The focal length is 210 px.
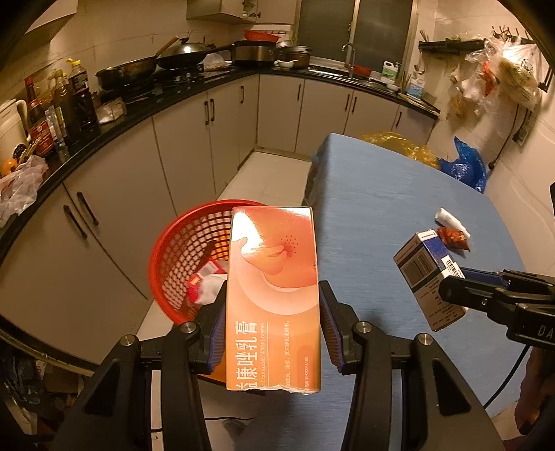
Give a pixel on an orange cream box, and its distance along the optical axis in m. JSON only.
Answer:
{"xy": [272, 298], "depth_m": 0.099}

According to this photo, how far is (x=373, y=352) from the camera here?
0.06 meters

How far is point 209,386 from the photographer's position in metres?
0.67

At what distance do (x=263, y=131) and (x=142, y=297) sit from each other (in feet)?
5.12

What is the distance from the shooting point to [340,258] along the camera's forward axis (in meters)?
0.28

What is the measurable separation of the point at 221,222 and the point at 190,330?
0.27m

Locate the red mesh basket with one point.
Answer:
(180, 250)

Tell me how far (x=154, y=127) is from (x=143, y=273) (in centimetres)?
59.5

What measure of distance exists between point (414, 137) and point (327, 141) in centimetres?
135.4

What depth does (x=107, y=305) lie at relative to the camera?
1.822ft

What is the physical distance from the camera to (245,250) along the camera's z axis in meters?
0.11

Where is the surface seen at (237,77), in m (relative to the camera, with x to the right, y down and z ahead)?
(-0.237, -0.946, 1.053)

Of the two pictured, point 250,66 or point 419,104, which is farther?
point 250,66

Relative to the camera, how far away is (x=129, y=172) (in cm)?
56.5

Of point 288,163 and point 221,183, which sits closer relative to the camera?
point 221,183

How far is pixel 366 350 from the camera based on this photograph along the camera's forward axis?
63mm

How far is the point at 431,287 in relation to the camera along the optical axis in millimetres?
129

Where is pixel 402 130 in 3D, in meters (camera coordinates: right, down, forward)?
(0.996, -0.790, 1.338)
